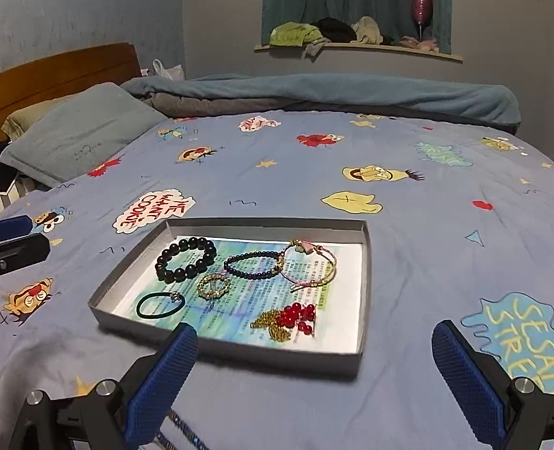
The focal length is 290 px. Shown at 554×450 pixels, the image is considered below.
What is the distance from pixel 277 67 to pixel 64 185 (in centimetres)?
194.0

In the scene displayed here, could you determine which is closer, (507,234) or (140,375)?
(140,375)

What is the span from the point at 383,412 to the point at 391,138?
2.447 ft

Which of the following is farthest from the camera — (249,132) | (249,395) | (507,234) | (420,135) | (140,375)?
(249,132)

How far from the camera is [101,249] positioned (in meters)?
0.432

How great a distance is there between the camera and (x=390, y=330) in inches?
9.53

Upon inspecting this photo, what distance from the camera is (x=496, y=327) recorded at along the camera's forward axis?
0.215 meters

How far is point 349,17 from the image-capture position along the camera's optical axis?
7.060 ft

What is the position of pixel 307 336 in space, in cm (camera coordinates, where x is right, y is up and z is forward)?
(2.6, -10.1, 25.2)

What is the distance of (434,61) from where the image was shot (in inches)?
69.09

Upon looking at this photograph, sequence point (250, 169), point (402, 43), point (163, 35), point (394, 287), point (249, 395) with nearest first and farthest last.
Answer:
1. point (249, 395)
2. point (394, 287)
3. point (250, 169)
4. point (163, 35)
5. point (402, 43)

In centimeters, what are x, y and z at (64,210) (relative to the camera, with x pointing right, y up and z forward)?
(-51.6, 4.4, 57.2)

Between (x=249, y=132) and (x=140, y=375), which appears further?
(x=249, y=132)

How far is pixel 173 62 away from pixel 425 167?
226.2 cm

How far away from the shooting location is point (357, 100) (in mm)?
1066

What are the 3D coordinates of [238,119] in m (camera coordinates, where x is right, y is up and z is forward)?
(-0.153, 0.405, 1.069)

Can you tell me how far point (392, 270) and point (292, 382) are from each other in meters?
0.174

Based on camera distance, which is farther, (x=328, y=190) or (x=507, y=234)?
(x=328, y=190)

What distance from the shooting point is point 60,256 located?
42.6 centimetres

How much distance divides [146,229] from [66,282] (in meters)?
0.166

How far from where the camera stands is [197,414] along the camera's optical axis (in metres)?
0.192

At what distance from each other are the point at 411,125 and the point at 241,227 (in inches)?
31.61

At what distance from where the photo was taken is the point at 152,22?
167.2cm
